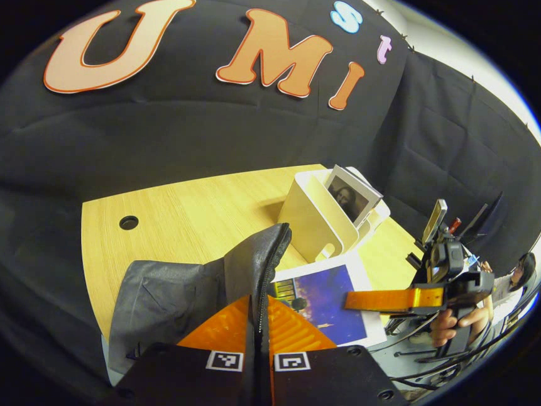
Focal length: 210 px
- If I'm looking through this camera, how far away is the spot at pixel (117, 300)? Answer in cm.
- 26.8 cm
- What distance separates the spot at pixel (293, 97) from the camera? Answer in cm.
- 62.3 cm
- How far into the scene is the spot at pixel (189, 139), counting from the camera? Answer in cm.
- 56.6 cm
